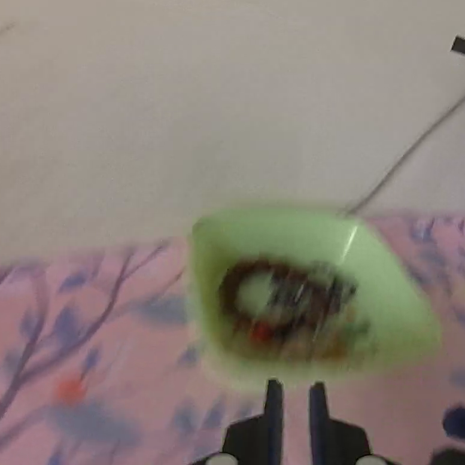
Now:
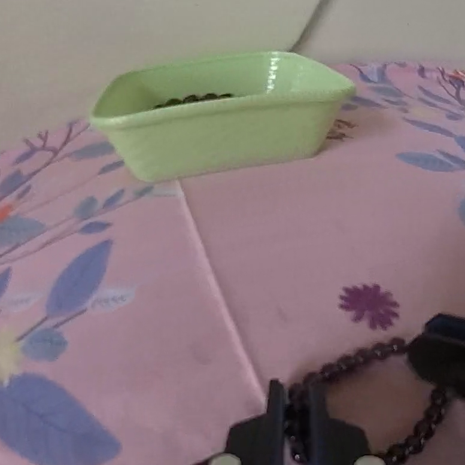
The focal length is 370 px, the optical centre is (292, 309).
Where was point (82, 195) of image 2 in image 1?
[174, 400]
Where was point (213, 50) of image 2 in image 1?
[287, 198]
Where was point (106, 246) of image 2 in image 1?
out of view
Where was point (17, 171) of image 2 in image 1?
[70, 311]
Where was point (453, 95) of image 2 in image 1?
out of view
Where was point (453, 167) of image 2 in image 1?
out of view
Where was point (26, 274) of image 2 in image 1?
out of view
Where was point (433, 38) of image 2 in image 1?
out of view
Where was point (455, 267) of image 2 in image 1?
out of view
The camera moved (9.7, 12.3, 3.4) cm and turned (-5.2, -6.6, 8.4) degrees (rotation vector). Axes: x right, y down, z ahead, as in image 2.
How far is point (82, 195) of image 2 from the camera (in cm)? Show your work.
In image 1: (174, 400)
Lens distortion: too large to triangulate
Depth ≈ 21.0 cm
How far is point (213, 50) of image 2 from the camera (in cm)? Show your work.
In image 1: (287, 198)
Lens distortion: too large to triangulate
Depth ≈ 30.1 cm
